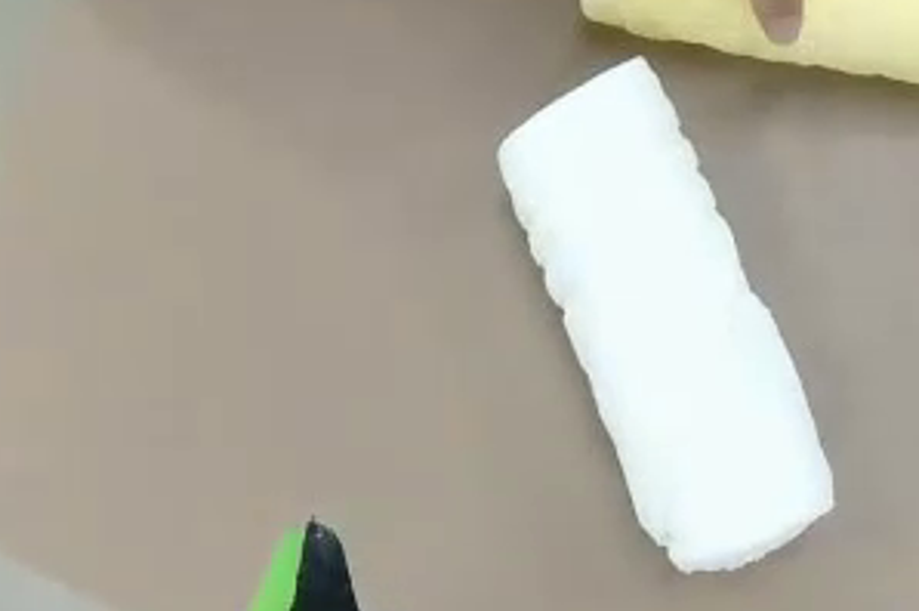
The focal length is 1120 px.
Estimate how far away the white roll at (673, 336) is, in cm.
47.3
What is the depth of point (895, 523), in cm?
50.4
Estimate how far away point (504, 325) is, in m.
0.542
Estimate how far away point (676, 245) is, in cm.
47.0
